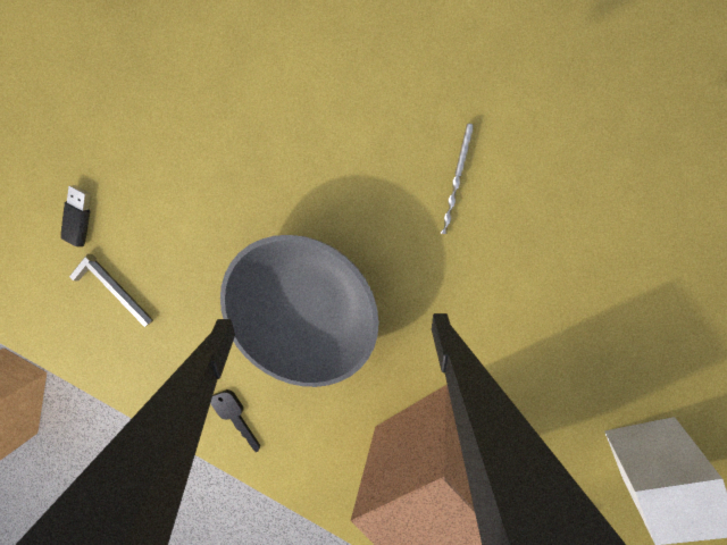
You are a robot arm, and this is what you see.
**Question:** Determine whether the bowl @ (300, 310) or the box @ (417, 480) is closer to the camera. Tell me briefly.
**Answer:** Going with the box.

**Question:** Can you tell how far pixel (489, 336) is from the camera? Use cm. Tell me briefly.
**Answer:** 22 cm from the camera.

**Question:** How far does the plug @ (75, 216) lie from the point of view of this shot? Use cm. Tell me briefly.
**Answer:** 25 cm, roughly.

